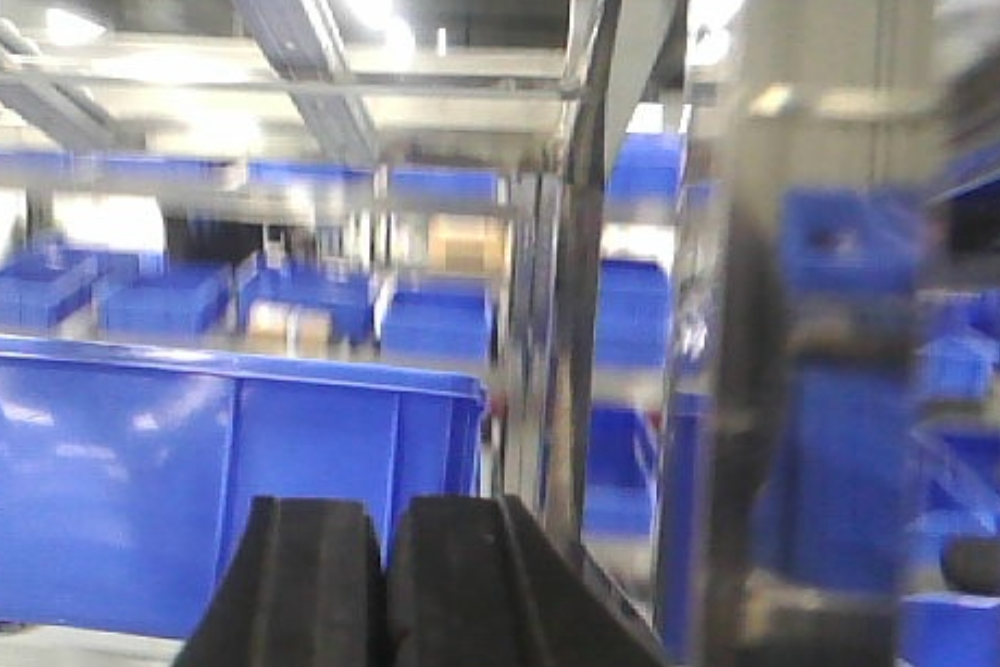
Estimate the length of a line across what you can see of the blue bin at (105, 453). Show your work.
Physical size ≈ 16.8 cm
Endpoints: (92, 625), (114, 346)
Size in pixels = √((114 − 92)² + (625 − 346)²) = 280 px
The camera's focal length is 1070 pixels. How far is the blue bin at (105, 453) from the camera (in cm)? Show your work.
Distance = focal length × physical size / size in pixels = 1070 × 16.8 / 280 = 64.2 cm
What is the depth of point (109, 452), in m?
0.655
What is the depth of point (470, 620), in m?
0.089
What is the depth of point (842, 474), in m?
0.238
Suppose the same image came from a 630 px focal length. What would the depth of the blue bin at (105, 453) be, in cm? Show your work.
Distance = focal length × physical size / size in pixels = 630 × 16.8 / 280 = 37.8 cm
